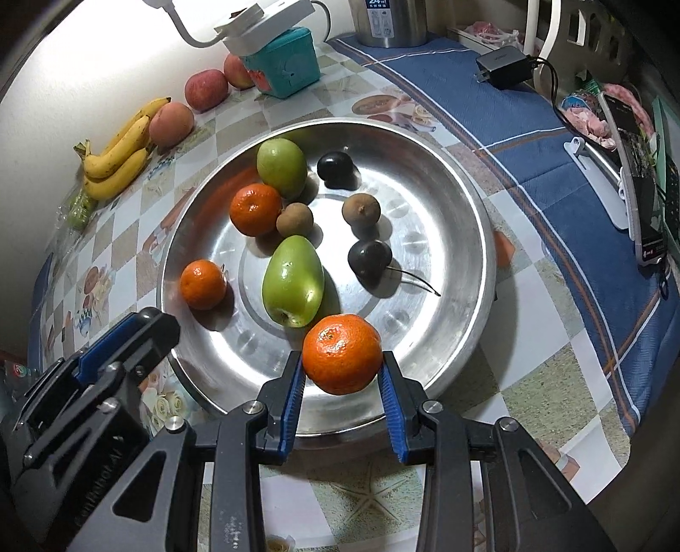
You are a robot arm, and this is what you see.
**From the camera's point of view, which is nearer: the metal tray at <435, 225> or the green mango at <293, 280>?**
the green mango

**How long do you think the green mango at <293, 280> is? In centimetres, please. Roughly is fine.**
5 cm

**Tell me if the green mango at <293, 280> would slide into a 5 cm opening without touching the sides.**
yes

**Measure the straight-line distance from the teal box at <284, 71> to the metal tray at <435, 225>. In centimetres, please. Roughly is fine.**
26 cm

